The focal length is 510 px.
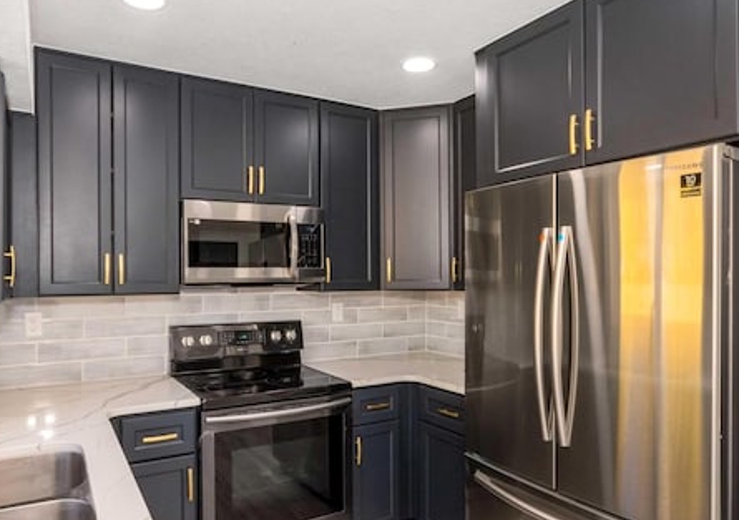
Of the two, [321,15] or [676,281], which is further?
[321,15]

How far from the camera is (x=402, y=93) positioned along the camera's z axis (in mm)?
2840

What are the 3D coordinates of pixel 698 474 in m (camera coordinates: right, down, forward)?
(0.86, 0.57, 1.39)

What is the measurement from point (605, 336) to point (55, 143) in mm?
2278

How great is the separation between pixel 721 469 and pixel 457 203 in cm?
181

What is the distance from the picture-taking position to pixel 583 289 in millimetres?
1643

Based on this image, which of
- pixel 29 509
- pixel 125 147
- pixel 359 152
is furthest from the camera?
pixel 359 152

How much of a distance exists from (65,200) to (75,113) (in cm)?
39

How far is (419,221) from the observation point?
9.81ft

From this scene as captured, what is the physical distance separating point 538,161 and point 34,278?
6.96ft

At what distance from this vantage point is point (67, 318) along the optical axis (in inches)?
92.2

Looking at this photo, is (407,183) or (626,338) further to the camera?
(407,183)

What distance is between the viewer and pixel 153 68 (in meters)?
2.35

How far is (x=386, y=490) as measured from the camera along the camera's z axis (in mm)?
2635

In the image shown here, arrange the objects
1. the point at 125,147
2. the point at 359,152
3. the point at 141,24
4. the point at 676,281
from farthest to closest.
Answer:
the point at 359,152 > the point at 125,147 > the point at 141,24 > the point at 676,281

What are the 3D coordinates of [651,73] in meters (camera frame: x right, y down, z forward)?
(0.84, -0.56, 1.65)

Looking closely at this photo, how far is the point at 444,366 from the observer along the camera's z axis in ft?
9.95

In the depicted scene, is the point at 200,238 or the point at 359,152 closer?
the point at 200,238

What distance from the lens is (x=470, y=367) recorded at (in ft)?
6.79

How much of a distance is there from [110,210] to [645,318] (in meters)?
2.13

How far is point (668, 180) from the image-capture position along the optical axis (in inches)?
58.6

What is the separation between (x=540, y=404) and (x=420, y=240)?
4.61 ft

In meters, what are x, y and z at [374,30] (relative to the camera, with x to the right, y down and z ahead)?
(0.01, -0.91, 2.08)
